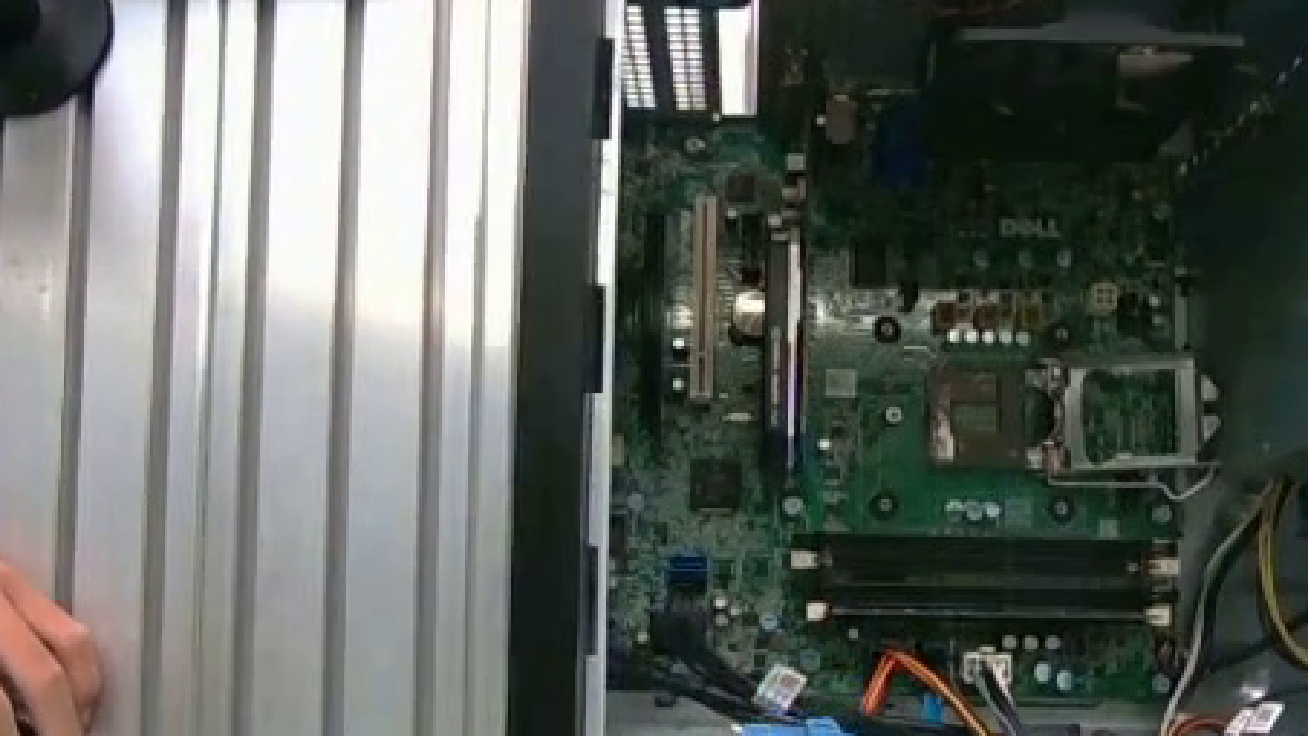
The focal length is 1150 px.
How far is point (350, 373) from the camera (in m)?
0.506
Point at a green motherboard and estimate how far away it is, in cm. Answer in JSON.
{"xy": [864, 500], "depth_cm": 48.2}
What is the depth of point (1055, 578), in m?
0.474
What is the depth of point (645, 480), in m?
0.481
